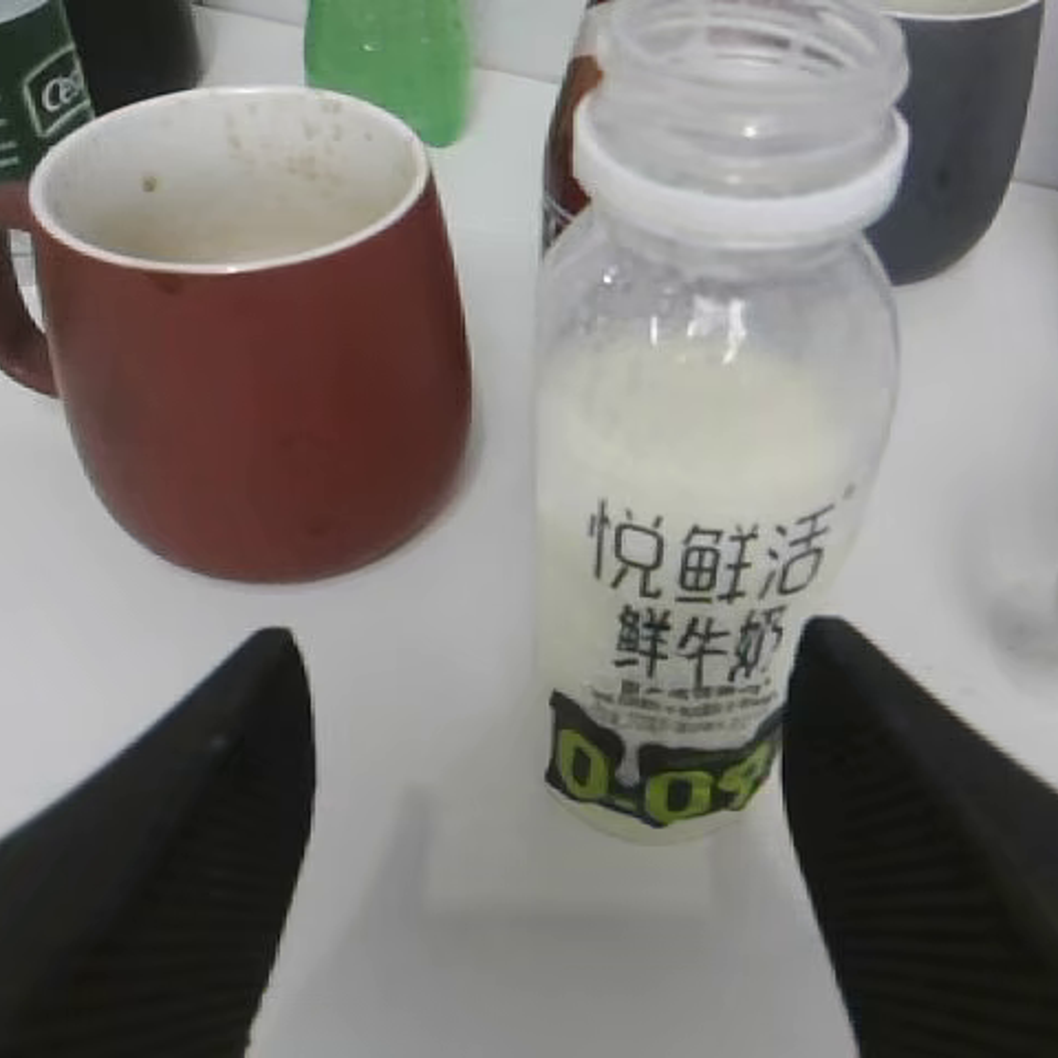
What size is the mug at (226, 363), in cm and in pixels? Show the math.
Real size ~ 10.9 cm
Edge pixels: (168, 95), (275, 584)
Size in pixels = sqrt((275 - 168)**2 + (584 - 95)**2) = 501 px
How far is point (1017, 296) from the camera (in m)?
0.342
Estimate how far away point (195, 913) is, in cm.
8.6
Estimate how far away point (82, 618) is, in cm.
23.3
